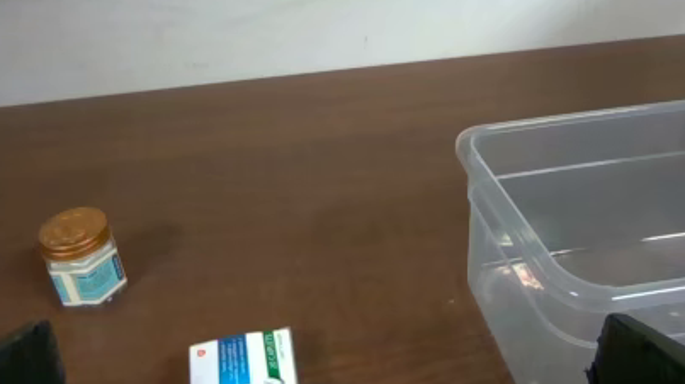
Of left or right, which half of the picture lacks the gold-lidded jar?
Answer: Right.
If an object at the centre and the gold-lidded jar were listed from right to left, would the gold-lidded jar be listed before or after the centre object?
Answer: After.
